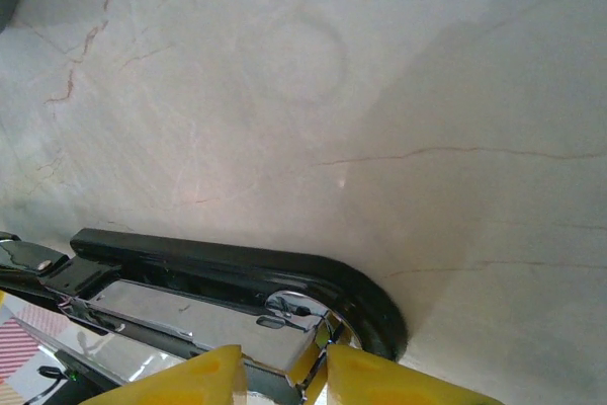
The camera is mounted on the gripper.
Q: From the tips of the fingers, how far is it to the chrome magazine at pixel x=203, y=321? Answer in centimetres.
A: 2.7 cm
